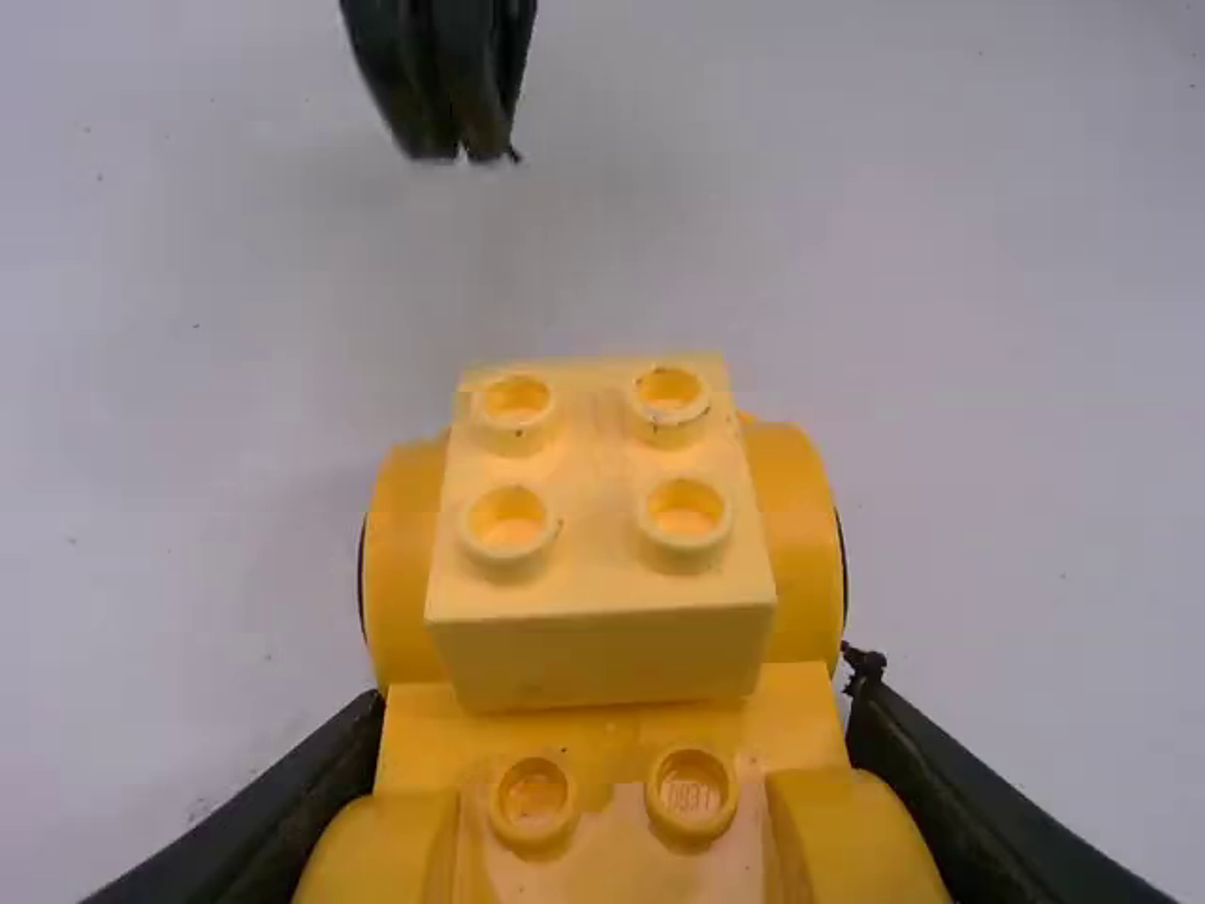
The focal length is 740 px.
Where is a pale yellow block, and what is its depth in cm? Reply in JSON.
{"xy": [599, 650], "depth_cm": 6.9}
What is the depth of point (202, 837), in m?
0.060
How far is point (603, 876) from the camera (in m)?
0.069
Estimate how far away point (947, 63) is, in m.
0.211
